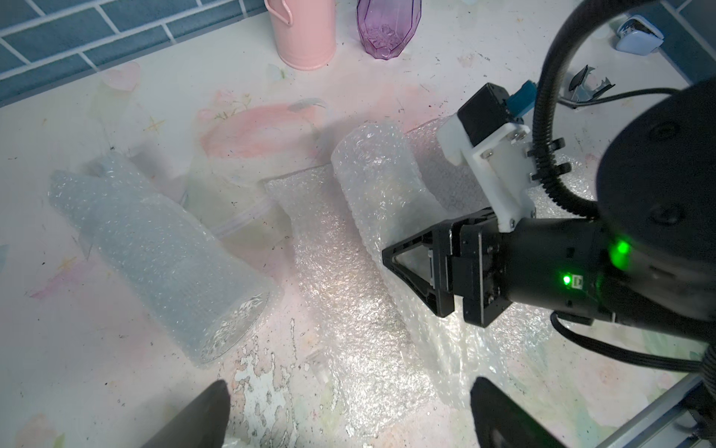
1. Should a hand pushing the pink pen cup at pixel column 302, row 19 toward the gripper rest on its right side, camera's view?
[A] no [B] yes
A
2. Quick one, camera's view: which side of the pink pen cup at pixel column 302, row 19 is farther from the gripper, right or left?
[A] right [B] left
B
